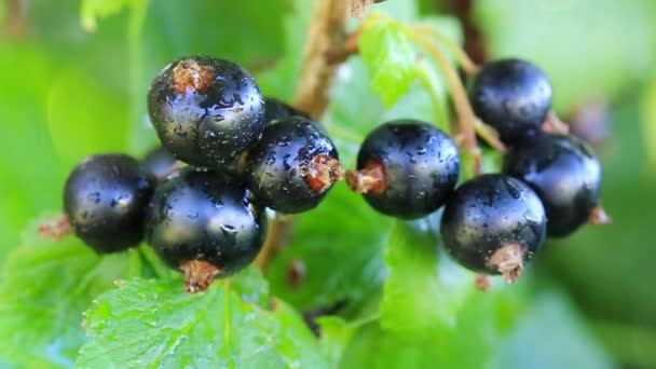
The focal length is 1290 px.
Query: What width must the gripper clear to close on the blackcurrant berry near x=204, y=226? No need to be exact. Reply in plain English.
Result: The blackcurrant berry near x=204, y=226 is approximately 1 cm in width.
